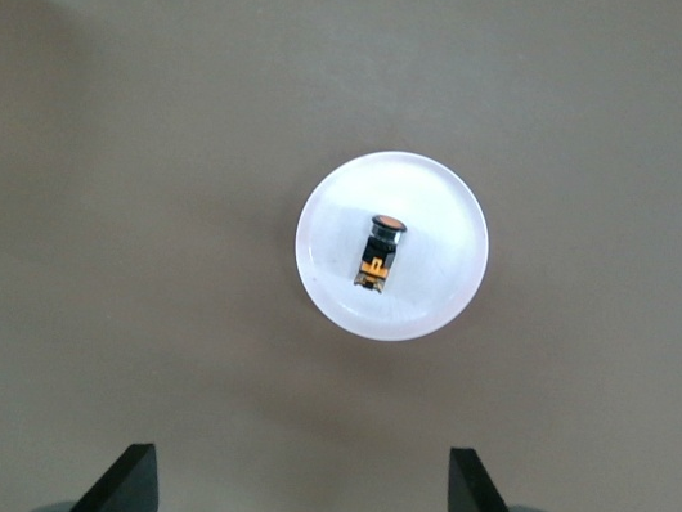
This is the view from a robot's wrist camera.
what is distance of the spot at pixel x=479, y=322 to the camera

roughly 20.0 inches

So how far away from us is the spot at pixel x=578, y=344 in this picture?

roughly 19.8 inches

How far do you reckon the spot at pixel x=479, y=322 is from the spot at pixel x=358, y=82?

roughly 10.4 inches

Let me know whether the spot at pixel x=50, y=76 is farther from the camera than 40 inches. Yes or no?

no

